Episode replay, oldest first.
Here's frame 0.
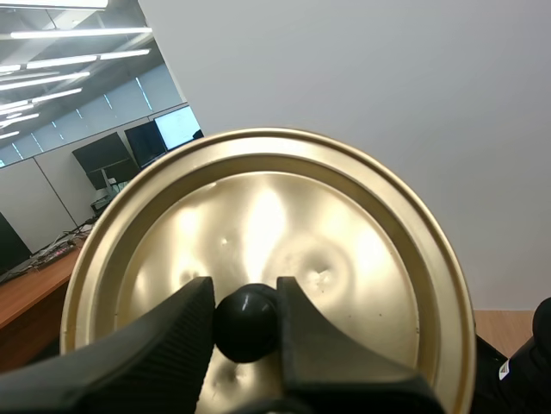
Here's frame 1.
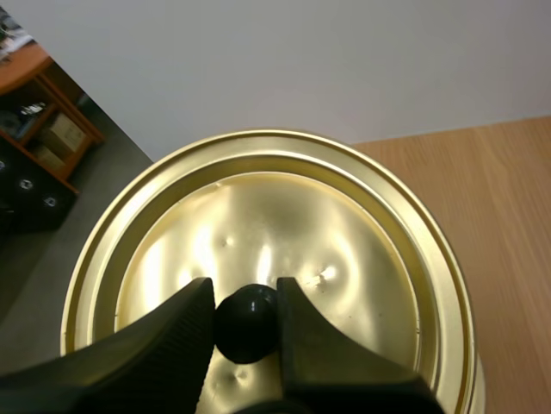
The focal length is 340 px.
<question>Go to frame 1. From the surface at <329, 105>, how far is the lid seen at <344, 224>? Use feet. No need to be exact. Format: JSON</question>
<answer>{"value_ft": 1}</answer>
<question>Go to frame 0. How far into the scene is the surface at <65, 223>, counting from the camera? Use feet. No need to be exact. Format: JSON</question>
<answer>{"value_ft": 11}</answer>
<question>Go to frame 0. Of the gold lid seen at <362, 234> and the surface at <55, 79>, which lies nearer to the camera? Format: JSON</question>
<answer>{"value": "gold lid seen at <362, 234>"}</answer>
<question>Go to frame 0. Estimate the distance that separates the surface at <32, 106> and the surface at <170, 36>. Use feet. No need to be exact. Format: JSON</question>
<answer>{"value_ft": 15}</answer>
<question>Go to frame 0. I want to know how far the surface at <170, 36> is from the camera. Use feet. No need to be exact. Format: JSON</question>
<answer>{"value_ft": 2}</answer>
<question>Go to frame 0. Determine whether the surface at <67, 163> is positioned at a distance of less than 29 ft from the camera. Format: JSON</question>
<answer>{"value": true}</answer>
